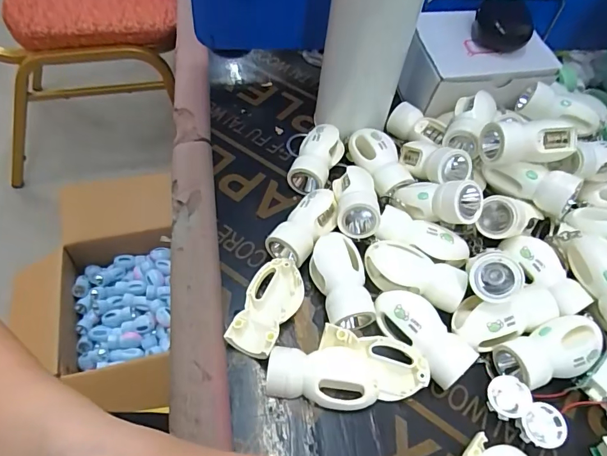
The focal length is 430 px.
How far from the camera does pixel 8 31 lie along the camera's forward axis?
0.921 m

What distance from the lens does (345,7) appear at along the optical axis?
314 millimetres

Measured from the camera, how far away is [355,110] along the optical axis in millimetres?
396

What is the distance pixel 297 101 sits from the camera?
0.411m

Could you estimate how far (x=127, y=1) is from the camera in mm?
1012

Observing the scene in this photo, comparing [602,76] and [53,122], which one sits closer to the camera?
[602,76]

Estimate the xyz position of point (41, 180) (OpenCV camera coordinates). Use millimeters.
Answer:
(-759, -137, 1242)

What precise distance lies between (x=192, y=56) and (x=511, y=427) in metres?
0.402

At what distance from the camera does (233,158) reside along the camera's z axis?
1.195ft

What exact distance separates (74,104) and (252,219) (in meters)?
1.283

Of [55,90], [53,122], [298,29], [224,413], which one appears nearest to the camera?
[224,413]

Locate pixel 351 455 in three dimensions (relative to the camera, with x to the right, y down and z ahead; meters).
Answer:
(0.027, 0.128, 0.240)

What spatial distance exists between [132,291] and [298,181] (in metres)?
0.718

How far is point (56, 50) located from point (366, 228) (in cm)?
94.3

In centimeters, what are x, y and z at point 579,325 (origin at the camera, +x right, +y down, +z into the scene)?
(17.1, 6.0, 26.5)

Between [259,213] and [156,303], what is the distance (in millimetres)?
678

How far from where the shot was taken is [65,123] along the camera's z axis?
140.7cm

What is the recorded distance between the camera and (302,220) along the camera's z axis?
29.9 cm

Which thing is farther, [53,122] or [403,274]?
[53,122]

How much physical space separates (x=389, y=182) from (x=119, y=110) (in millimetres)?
1237

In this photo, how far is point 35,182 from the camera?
122.9 centimetres

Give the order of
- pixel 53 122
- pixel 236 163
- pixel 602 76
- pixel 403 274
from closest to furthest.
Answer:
pixel 403 274
pixel 236 163
pixel 602 76
pixel 53 122

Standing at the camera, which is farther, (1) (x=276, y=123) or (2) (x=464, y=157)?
(1) (x=276, y=123)
